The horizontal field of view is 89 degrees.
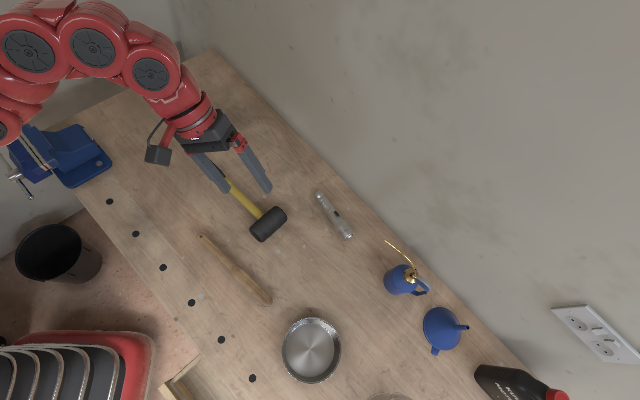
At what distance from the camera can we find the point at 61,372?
109.0 centimetres

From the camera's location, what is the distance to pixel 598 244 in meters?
0.55

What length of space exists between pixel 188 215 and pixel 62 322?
44.49 inches

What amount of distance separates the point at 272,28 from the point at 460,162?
1.908 ft

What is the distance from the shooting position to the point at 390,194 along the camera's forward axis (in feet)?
3.00

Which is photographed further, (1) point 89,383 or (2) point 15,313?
(2) point 15,313

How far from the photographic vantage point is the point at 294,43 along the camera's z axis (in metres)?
0.82

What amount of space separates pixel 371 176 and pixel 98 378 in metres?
1.24

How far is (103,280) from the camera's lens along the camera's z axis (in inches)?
62.78

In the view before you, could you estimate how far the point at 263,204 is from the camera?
968mm

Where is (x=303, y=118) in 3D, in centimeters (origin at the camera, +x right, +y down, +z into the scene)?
(-5.1, -25.2, 100.8)

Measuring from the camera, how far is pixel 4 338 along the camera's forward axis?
4.637 feet

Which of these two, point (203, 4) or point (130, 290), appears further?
point (130, 290)

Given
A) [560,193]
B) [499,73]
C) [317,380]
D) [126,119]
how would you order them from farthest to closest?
[126,119], [317,380], [560,193], [499,73]

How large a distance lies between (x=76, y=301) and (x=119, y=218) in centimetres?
100.0

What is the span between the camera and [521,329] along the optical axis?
2.787 ft

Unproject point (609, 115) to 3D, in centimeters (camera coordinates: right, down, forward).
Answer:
(38.3, -11.2, 43.1)

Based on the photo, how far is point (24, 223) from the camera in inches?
58.72

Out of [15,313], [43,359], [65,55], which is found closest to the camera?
[65,55]

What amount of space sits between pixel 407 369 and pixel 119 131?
1.06m

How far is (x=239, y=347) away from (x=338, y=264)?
13.31 inches

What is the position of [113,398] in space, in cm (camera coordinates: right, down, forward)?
(-77.3, 74.3, 122.0)

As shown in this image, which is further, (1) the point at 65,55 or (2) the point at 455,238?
(2) the point at 455,238
